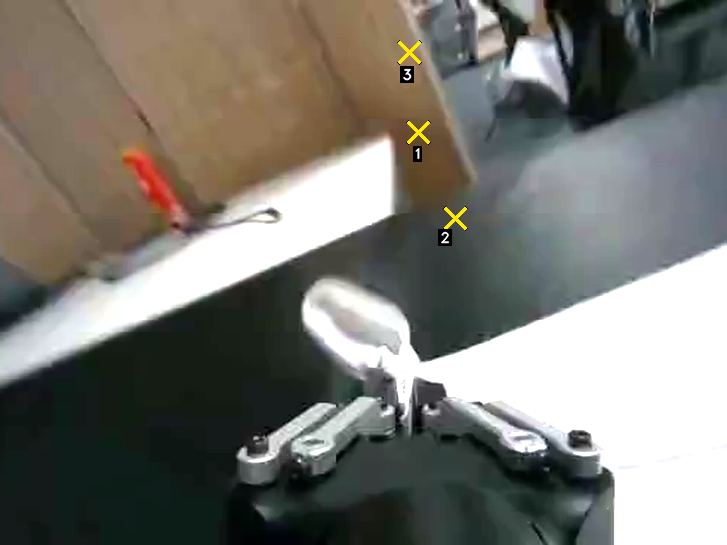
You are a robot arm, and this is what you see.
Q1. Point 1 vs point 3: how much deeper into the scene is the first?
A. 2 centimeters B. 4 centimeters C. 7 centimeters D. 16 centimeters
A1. D.

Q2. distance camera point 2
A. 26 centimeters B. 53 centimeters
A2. B.

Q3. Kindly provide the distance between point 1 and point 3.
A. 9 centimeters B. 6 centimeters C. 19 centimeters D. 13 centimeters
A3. C.

